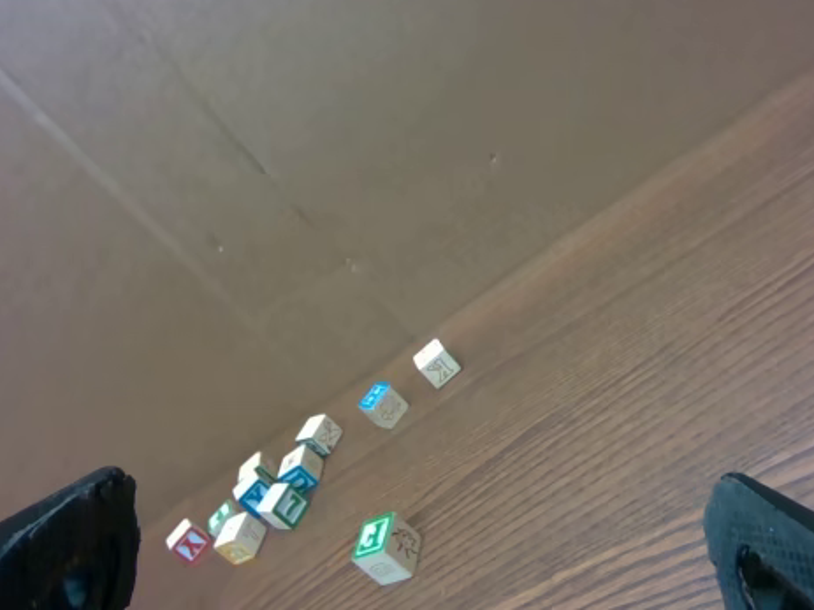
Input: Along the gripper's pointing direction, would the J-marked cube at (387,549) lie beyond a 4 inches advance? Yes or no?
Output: Yes
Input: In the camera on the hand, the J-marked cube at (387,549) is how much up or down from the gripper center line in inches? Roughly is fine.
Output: down: 9
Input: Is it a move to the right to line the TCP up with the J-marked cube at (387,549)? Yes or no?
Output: No
